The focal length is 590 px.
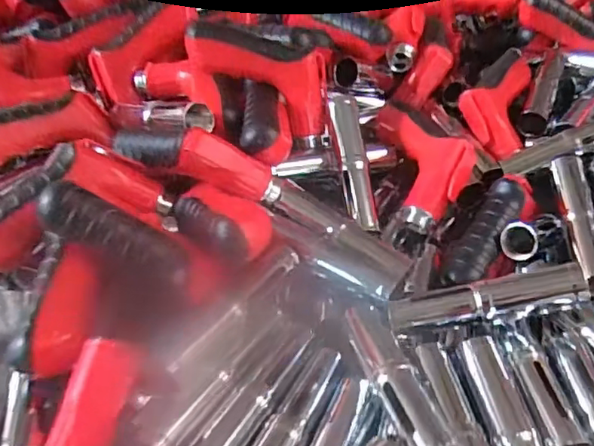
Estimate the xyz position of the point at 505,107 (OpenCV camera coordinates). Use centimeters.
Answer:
(19.9, -11.0, 55.0)

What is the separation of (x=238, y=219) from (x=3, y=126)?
0.830 ft

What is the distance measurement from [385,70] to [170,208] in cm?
27.0

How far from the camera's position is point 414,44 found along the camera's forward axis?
0.60 m

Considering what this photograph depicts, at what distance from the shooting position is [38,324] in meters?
0.35

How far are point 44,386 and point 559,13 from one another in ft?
1.96

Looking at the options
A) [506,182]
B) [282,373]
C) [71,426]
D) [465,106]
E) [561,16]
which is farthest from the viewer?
[561,16]

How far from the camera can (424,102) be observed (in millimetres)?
587

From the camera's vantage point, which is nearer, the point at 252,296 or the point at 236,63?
the point at 252,296

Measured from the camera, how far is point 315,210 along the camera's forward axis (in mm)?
461

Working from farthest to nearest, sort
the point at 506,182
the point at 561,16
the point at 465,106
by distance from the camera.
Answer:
the point at 561,16 → the point at 465,106 → the point at 506,182

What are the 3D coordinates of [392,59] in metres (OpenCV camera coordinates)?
(0.097, -0.165, 0.590)

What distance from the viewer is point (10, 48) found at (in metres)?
0.60

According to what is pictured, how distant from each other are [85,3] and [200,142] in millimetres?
306

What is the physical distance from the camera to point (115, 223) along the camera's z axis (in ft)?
1.24

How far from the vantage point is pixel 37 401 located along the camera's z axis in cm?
35.5

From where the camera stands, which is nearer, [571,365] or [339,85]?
[571,365]

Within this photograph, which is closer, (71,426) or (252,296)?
(71,426)

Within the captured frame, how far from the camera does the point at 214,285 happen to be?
1.281ft

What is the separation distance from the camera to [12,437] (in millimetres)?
342

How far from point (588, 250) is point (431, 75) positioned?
0.24 metres

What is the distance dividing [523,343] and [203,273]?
0.696 ft

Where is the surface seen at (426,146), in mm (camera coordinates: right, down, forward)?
(109, -64, 491)
